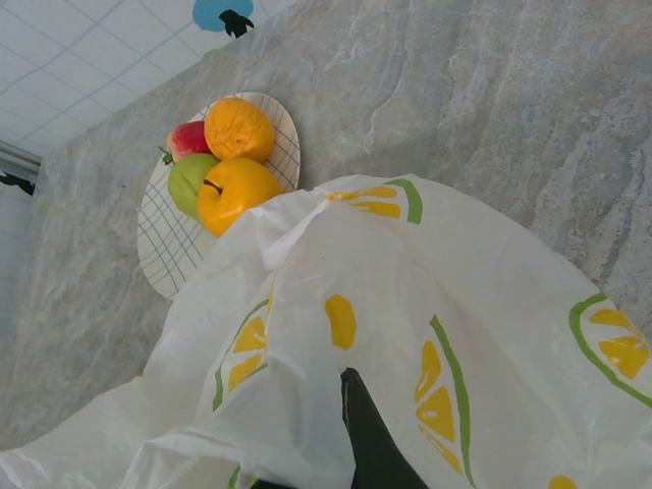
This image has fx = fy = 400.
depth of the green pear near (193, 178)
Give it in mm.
392

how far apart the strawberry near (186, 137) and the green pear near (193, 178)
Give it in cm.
7.5

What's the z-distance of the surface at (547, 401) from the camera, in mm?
178

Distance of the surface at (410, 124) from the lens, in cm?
35.2

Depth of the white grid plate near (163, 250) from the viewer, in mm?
479

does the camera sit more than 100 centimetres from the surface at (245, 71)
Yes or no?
no

